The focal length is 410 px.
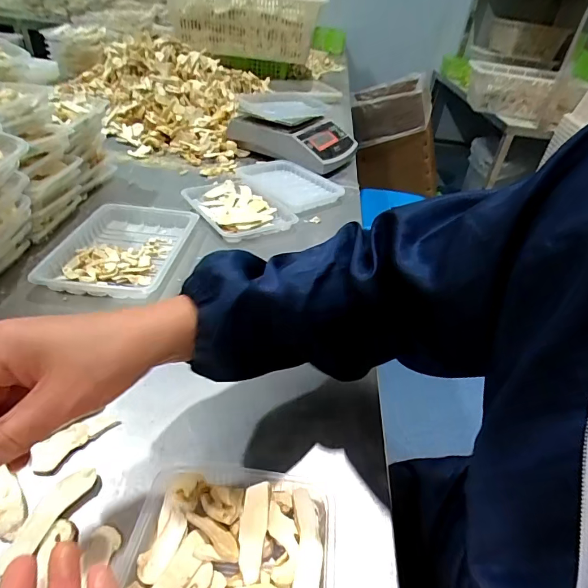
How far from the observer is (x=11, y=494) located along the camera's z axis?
11.74 inches

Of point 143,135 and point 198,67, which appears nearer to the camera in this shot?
point 143,135

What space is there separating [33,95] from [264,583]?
0.58 m

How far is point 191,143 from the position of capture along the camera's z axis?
85.2cm

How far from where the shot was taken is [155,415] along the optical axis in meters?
0.37

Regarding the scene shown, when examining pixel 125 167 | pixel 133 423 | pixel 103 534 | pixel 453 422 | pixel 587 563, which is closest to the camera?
pixel 587 563

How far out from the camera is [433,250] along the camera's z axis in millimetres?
292

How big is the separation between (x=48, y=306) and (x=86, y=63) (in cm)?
95.1

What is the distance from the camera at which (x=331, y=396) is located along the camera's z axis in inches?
15.77

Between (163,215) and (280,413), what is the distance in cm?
38.2

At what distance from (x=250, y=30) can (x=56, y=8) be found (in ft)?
4.15

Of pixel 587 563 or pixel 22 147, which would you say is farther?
pixel 22 147

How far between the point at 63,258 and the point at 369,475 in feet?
1.44

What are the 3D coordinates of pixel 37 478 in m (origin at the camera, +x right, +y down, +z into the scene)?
(-0.195, 0.141, 0.311)

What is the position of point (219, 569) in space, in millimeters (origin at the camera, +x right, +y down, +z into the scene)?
(-50, 185, 270)

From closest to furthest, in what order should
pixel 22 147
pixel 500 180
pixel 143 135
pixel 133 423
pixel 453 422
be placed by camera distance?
pixel 133 423
pixel 22 147
pixel 453 422
pixel 143 135
pixel 500 180

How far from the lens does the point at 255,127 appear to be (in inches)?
33.31

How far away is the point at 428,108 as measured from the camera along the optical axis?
1978 millimetres

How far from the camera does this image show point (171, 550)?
27.0 cm

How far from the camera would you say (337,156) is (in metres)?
0.87

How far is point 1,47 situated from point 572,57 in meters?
2.02

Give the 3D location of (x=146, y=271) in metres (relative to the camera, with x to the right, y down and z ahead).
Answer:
(-0.189, -0.029, 0.527)

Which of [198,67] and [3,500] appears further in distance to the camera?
[198,67]
